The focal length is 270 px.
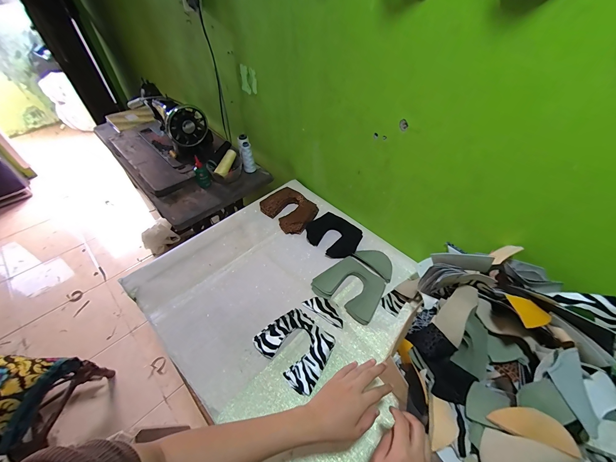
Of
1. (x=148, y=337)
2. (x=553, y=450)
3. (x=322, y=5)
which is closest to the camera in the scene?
(x=553, y=450)

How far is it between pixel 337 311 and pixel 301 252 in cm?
19.8

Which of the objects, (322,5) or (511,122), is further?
(322,5)

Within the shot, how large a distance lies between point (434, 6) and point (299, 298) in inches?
24.03

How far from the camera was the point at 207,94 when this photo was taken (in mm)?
1131

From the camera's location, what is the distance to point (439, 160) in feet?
1.779

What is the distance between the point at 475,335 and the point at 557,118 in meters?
0.364

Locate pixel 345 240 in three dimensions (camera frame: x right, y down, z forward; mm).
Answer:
(106, 28, 759)

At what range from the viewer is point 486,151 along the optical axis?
0.479 m

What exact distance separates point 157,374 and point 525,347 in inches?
52.62

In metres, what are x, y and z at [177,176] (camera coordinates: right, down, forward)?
(-0.468, -0.194, 0.953)

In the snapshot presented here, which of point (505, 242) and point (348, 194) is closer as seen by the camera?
point (505, 242)

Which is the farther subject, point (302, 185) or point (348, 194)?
point (302, 185)

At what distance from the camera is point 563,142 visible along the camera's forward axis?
1.323ft

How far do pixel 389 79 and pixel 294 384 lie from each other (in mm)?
637

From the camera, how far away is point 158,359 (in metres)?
1.212

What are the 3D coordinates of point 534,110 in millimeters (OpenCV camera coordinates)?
(343, -183, 403)

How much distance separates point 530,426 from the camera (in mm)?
376

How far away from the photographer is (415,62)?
478 mm

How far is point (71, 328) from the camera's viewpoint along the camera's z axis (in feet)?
4.356

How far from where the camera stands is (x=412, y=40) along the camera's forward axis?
463 mm

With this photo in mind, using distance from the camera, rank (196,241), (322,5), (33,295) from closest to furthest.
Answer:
(322,5), (196,241), (33,295)

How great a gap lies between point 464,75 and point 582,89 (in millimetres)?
152
